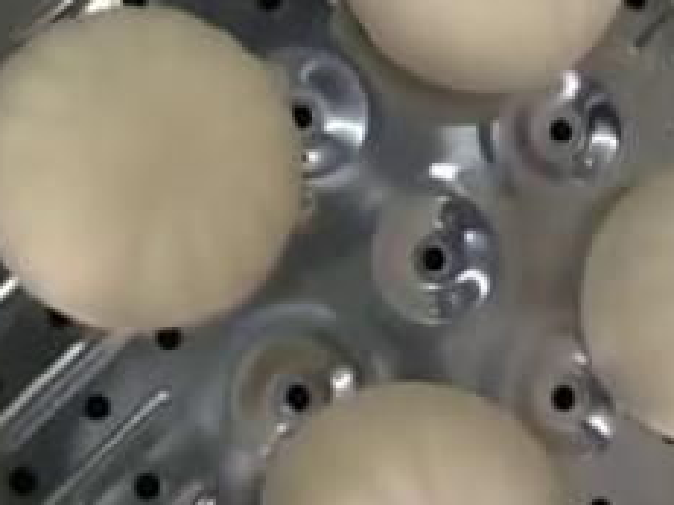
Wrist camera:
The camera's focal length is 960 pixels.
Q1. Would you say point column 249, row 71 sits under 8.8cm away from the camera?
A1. no

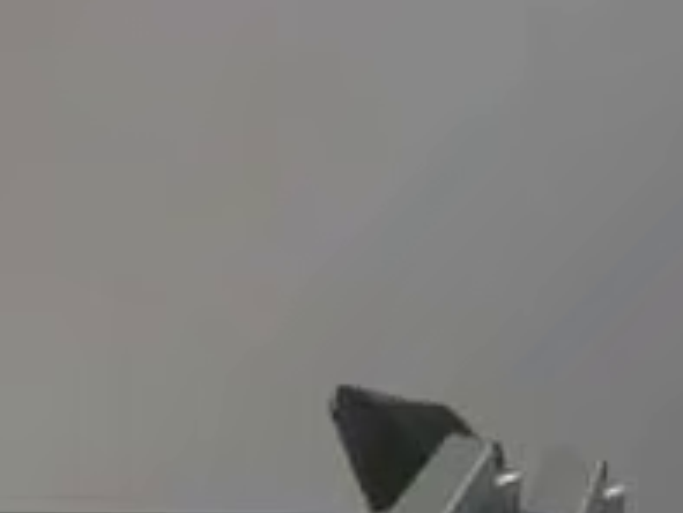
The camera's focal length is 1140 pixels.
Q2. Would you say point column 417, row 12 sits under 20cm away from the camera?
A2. no

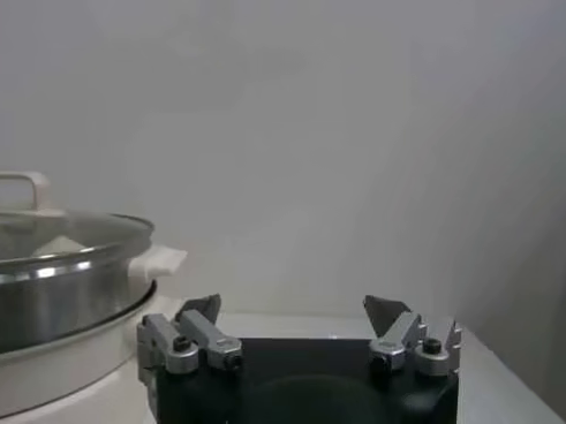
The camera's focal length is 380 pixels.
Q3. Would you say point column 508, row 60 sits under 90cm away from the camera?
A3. yes

